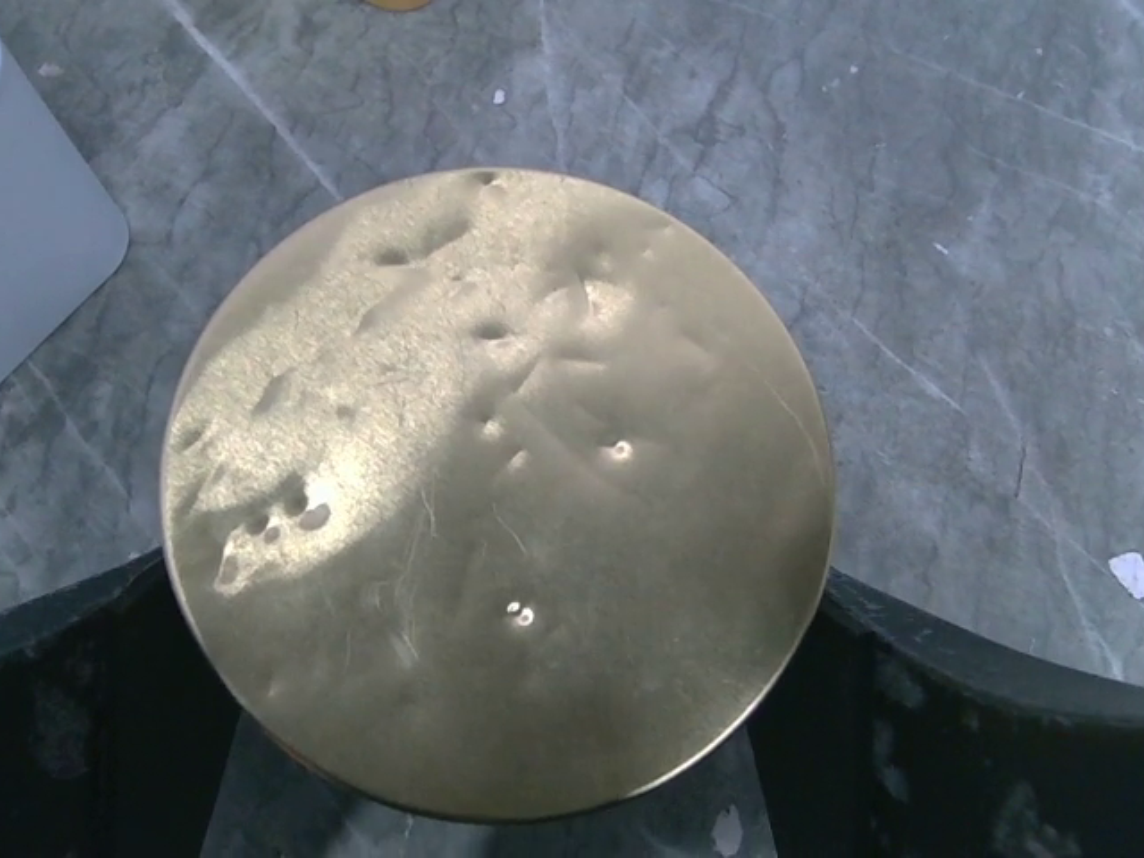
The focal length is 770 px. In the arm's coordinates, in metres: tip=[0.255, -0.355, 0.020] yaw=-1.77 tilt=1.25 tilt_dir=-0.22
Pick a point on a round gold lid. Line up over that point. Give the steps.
Round gold lid: at (497, 456)
Where the gripper would land: (493, 524)
Offset right in the picture ≈ -0.002 m
Offset up in the picture ≈ -0.006 m, after correcting for the viewing angle (in raw pixels, the point is above the landing spot)
Picture right, in the arm's axes = (cos(yaw), sin(yaw)) = (cos(-1.77), sin(-1.77)) = (-0.198, -0.980)
Picture up, in the arm's axes = (-sin(yaw), cos(yaw)) = (0.980, -0.198)
Move = offset right * picture right + offset up * picture up = -0.002 * (-0.198, -0.980) + (-0.006) * (0.980, -0.198) = (-0.005, 0.003) m
New position = tip + move = (0.255, -0.355) + (-0.005, 0.003) = (0.250, -0.352) m
Length of the move = sqrt((-0.005)^2 + 0.003^2) = 0.006 m
Lined up before moving (within 0.02 m)? 0.006 < 0.02, so yes
